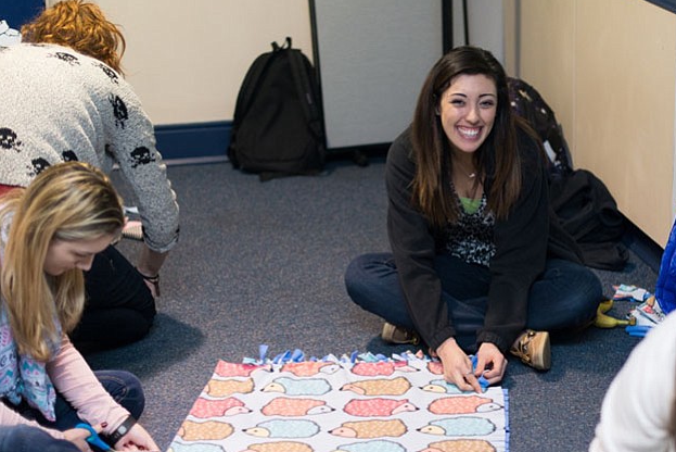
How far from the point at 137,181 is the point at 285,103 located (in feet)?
5.23

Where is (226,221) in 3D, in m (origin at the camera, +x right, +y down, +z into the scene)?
(-0.36, -0.02, 3.70)

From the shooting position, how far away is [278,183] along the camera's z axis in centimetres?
408

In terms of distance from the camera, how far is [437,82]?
2487mm

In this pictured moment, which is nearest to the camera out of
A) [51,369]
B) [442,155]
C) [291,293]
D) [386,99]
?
[51,369]

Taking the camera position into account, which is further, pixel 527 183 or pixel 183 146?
pixel 183 146

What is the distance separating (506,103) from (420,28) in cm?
178

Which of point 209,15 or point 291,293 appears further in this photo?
point 209,15

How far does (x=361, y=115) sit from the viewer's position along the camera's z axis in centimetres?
426

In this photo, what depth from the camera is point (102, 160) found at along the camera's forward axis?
2602 millimetres

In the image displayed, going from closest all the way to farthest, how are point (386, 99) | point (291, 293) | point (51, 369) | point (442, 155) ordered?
point (51, 369) < point (442, 155) < point (291, 293) < point (386, 99)

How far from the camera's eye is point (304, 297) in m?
3.01

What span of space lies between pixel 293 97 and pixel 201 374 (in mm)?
1840

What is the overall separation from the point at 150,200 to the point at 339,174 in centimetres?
151

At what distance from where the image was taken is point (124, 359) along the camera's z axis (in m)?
2.68

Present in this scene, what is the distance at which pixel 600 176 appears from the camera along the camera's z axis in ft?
11.0

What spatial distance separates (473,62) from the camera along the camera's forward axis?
8.05 ft

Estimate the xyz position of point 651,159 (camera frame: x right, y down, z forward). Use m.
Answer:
(0.81, -0.17, 2.92)

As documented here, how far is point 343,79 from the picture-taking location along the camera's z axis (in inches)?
166

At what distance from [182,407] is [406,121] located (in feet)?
6.90

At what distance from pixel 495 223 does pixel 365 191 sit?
1.40m

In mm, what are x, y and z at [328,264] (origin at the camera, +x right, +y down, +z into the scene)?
(-28, 111, 3251)
